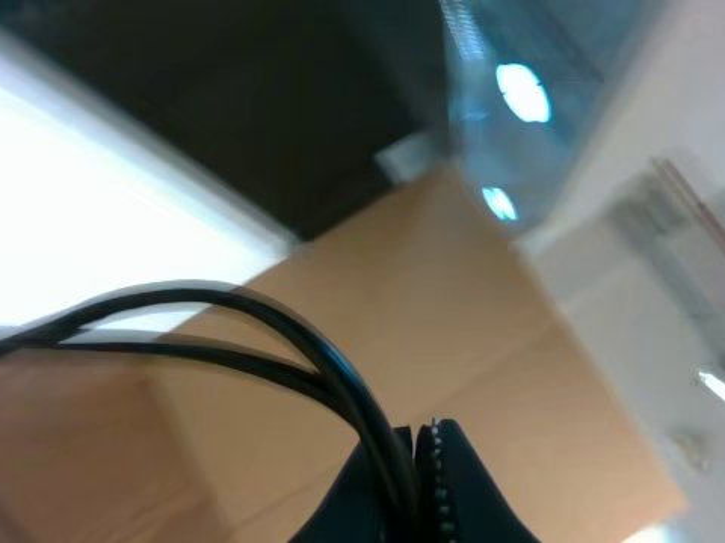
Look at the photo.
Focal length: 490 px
How do the spot at pixel [713, 309] and the spot at pixel [182, 242] compare, which is closer to the camera?
Answer:
the spot at pixel [182, 242]
how far is it the spot at pixel [385, 216] to the spot at pixel [629, 217]
Answer:
approx. 3.21 m
Which one's further back, the spot at pixel [450, 376] or the spot at pixel [692, 125]?
Answer:
the spot at pixel [692, 125]
